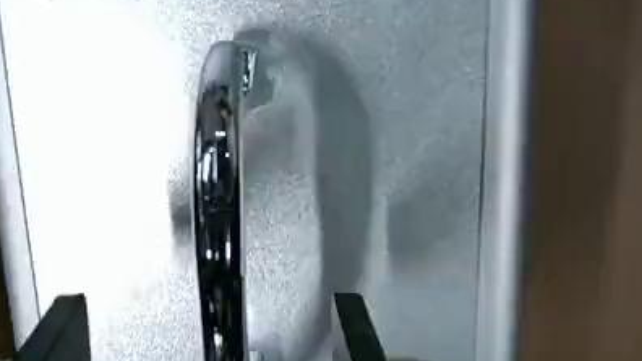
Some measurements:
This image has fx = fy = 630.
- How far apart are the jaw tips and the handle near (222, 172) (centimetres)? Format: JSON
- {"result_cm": 4.1}
